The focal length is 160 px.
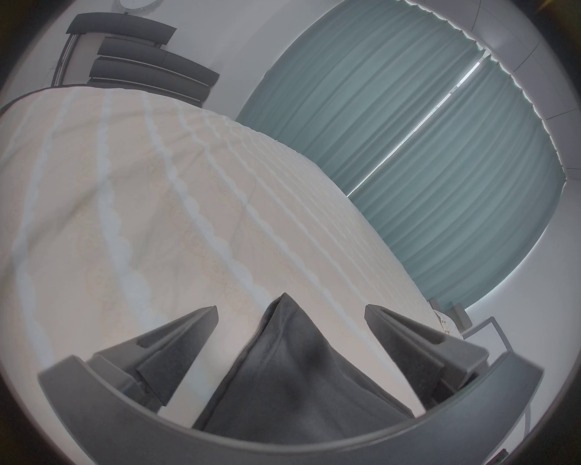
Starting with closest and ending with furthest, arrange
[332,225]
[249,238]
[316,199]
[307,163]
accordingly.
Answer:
[249,238]
[332,225]
[316,199]
[307,163]

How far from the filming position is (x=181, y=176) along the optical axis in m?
0.153

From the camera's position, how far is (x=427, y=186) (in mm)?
993

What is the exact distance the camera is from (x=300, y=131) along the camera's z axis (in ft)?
4.452

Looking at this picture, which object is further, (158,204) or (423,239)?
(423,239)

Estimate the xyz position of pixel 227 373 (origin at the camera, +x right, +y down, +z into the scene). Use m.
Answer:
(-0.039, 0.088, 0.075)

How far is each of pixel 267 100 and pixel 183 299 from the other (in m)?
2.016

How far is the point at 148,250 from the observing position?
0.089m

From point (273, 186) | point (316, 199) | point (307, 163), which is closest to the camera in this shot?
point (273, 186)

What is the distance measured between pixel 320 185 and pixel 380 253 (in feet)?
1.279

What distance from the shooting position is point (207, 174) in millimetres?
190

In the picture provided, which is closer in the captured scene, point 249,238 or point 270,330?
point 270,330

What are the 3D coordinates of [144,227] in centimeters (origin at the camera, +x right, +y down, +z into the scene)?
(-11.2, -0.4, 9.5)

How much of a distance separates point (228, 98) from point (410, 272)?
2.623 meters

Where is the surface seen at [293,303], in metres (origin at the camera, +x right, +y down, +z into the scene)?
(0.004, 0.067, 0.142)

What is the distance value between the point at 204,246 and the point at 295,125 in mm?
1636

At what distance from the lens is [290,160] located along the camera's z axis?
1.947ft

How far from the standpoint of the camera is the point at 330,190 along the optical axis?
0.743 meters

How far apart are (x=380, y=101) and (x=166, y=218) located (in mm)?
1630

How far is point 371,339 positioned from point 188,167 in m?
0.347

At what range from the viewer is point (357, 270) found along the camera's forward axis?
31.6 centimetres

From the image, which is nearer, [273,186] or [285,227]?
[285,227]

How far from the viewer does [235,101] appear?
1.471 m
